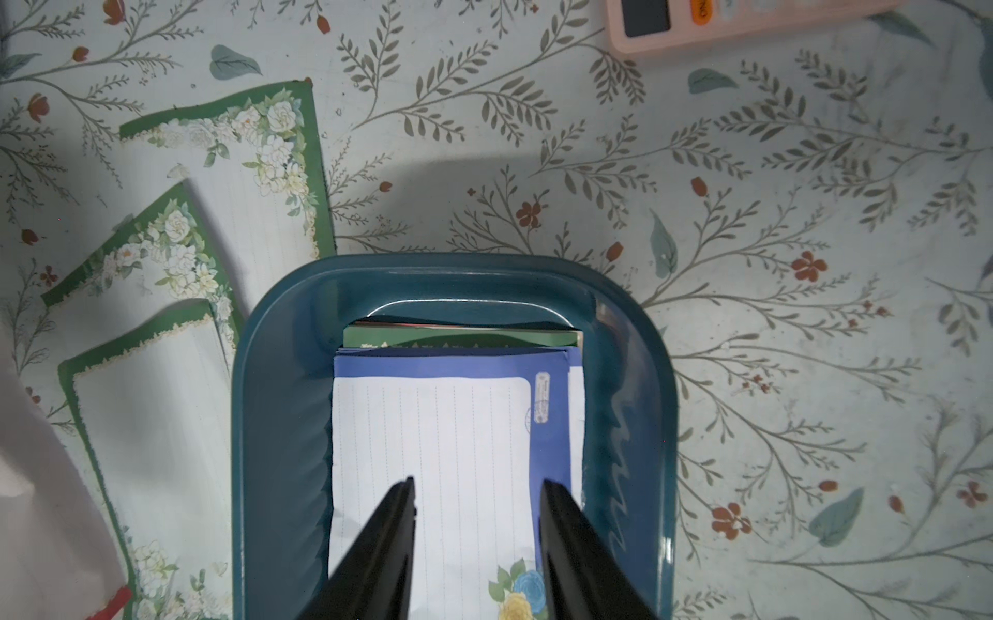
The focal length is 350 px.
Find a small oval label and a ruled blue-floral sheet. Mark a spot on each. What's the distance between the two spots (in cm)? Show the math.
Small oval label: at (541, 396), depth ≈ 17.3 cm
Ruled blue-floral sheet: at (430, 455), depth ≈ 17.7 cm
Offset across the image ≈ 6.3 cm
Depth offset = 17.7 − 17.3 = 0.4 cm
Total distance = √(offset across the image² + depth offset²) = √(6.3² + 0.4²) = 6.3 cm
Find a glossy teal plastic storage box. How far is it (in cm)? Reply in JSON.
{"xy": [280, 430], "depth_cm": 14.9}
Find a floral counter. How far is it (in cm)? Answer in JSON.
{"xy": [805, 375], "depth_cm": 17.5}
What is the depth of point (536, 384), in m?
0.17
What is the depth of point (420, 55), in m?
0.19
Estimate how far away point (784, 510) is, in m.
0.18
